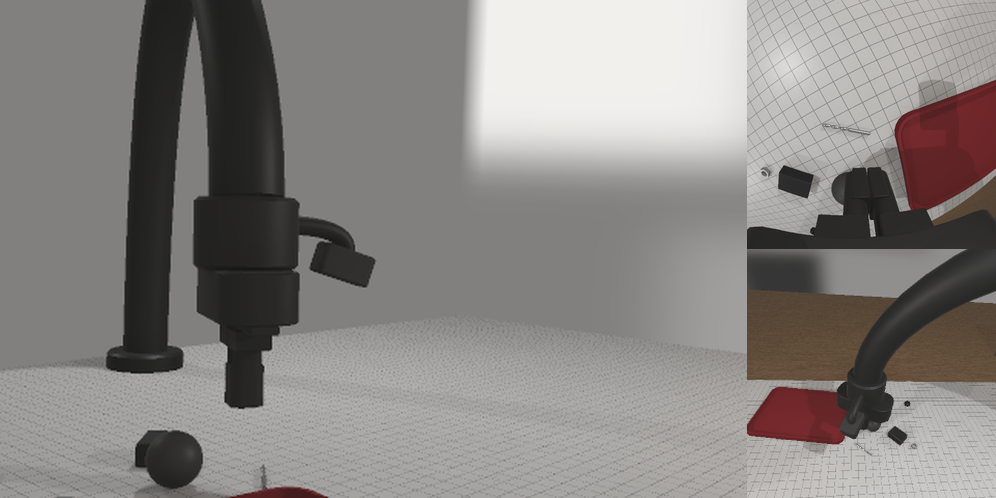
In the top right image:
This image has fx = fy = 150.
**Question:** Aligning with the block @ [795, 181]. Lateral correction? Vertical correction?
**Answer:** left 76 millimetres; down 39 millimetres

**Question:** Find the offset of the drill bit @ [848, 130] from the fingertip point, expressed in the gripper frame.
**Answer:** left 13 millimetres; up 19 millimetres; forward 56 millimetres

**Question:** How far should I advance the hand so its fingertips are level with the nut @ [763, 173]?
**Answer:** 53 millimetres

**Question:** Does the end effector need a leftward or rightward shift to align with the nut @ [763, 173]?
**Answer:** left

